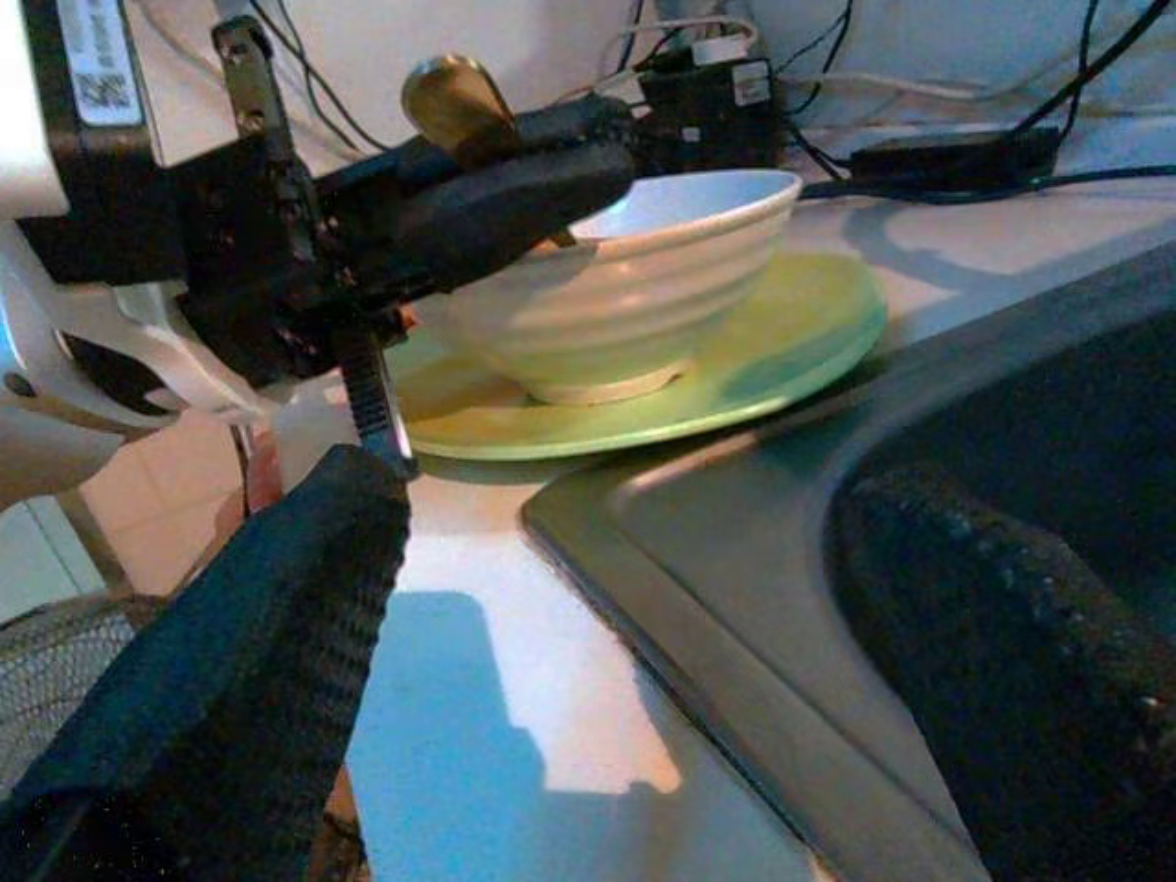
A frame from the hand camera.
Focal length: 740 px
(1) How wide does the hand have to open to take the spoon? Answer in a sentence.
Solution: The width of the spoon is 19 mm.
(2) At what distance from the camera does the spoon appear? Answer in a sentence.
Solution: The camera sees the spoon at a depth of 158 mm.
